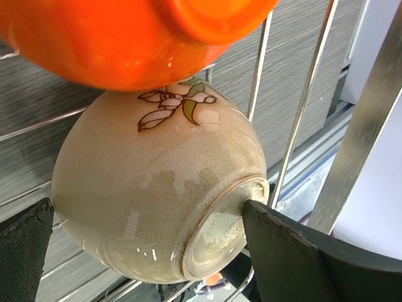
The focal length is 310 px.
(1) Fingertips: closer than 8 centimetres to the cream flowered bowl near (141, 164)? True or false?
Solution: True
